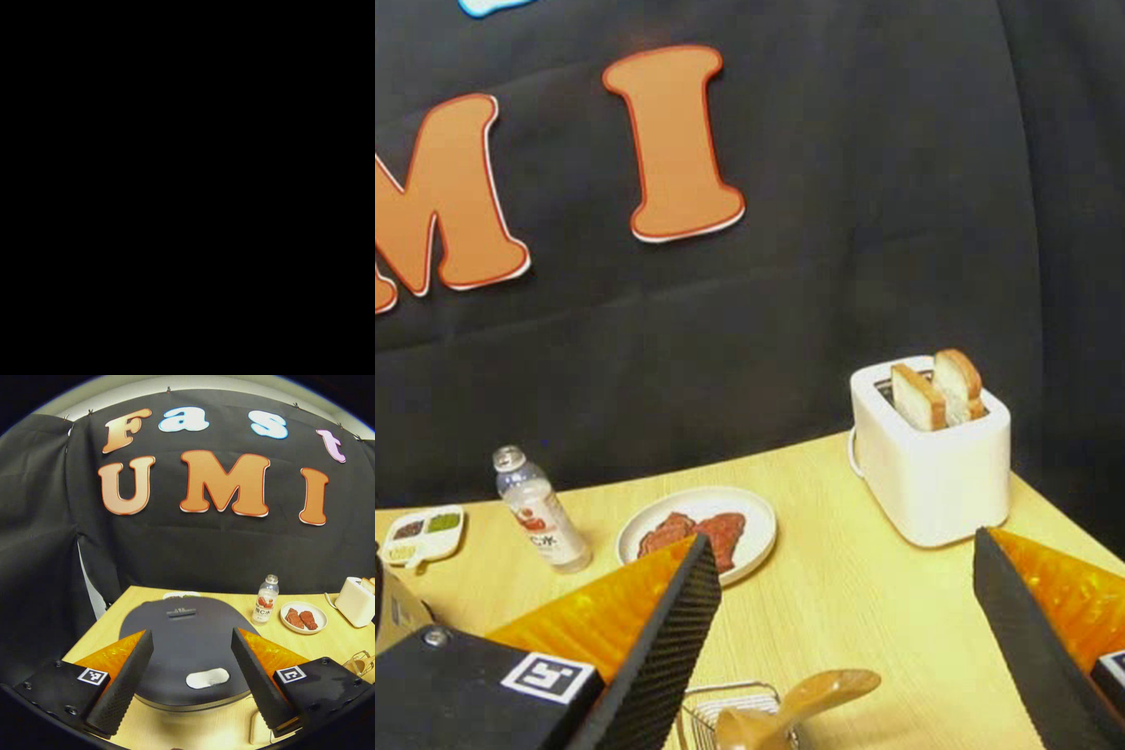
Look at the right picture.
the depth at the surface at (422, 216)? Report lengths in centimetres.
65.2 centimetres

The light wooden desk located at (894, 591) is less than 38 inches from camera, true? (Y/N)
Y

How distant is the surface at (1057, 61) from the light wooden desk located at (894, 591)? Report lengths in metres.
0.832 metres

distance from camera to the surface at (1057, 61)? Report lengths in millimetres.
553 millimetres

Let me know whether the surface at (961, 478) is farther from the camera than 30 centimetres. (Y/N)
Y

